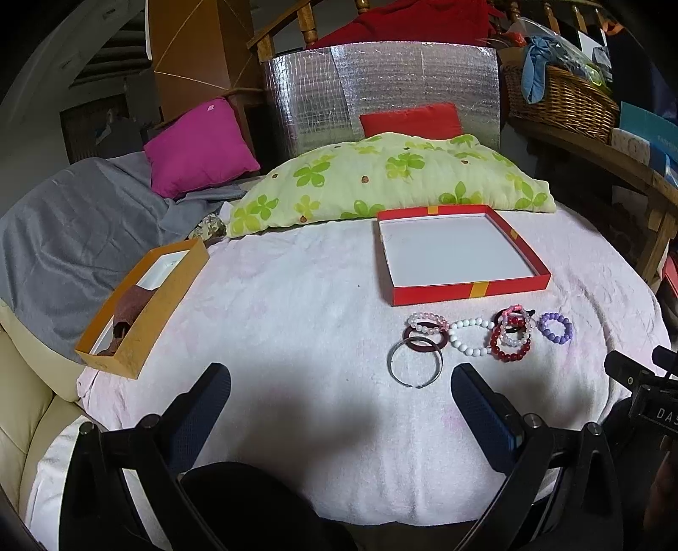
(1) How far is the spot at (509, 413) from me, looking through this camera, in metres? Digits only.
Solution: 0.066
(2) the depth at the spot at (193, 334), in metres? Digits only.
Solution: 0.384
(3) Order the spot at (372, 210) and the spot at (519, 269) by distance to the camera: which is closest?
Solution: spot at (519, 269)
(4) Can you tell if the spot at (162, 181) is more than 0.29 meters away from the camera?
Solution: yes
(5) Calculate the distance from the spot at (519, 269) to the spot at (509, 413). Give it in metres. Digits only.
Solution: 0.401
(6) whats closer to the camera the spot at (344, 360) or the spot at (384, 114)
Solution: spot at (344, 360)
(7) What's the straight distance from the spot at (372, 210) over to the spot at (344, 360), in metres? Digits only.
Solution: 0.385
